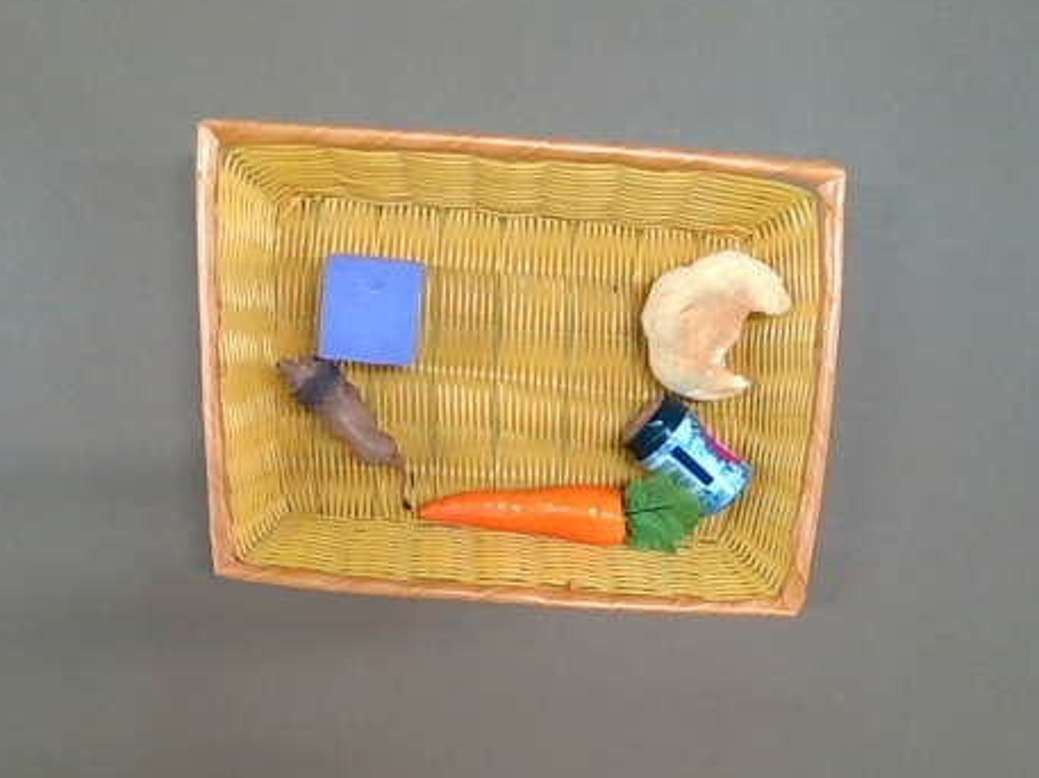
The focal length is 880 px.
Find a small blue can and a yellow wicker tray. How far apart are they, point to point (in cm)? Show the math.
Small blue can: at (669, 442), depth ≈ 57.4 cm
Yellow wicker tray: at (542, 239), depth ≈ 59.1 cm
Gap across the image ≈ 16.0 cm
Depth gap = 59.1 - 57.4 = 1.7 cm
Distance = sqrt(gap across the image^2 + depth gap^2) = sqrt(16.0^2 + 1.7^2) = 16.1 cm
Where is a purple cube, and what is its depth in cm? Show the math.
Position in the image: (371, 294)
Edge pixels: (364, 360), (375, 258)
Span in the image = sqrt((375 - 364)^2 + (360 - 258)^2) = 103 px
True span ≈ 6.2 cm
Depth = focal length * true span / span in the image = 880 * 6.2 / 103 = 53.0 cm
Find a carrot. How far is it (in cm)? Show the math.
Position in the image: (578, 512)
Edge pixels: (419, 515), (624, 515)
Span in the image = 624 - 419 = 205 px
True span ≈ 14.1 cm
Depth = focal length * true span / span in the image = 880 * 14.1 / 205 = 60.5 cm
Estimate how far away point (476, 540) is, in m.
0.61
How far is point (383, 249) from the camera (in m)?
0.59
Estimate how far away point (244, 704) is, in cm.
66.2
